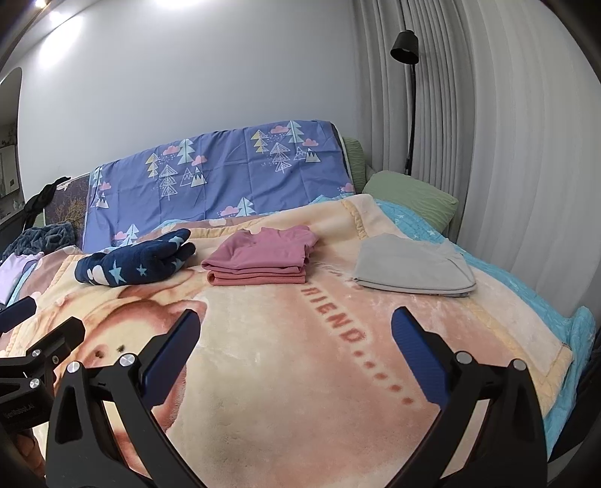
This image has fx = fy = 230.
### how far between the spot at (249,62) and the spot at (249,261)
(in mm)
1334

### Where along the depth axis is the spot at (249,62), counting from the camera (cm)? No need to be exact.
108

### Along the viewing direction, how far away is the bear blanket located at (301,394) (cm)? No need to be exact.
22

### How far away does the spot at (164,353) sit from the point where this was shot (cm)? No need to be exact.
7

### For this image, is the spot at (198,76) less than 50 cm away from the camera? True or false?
False

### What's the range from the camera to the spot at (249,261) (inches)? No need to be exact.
17

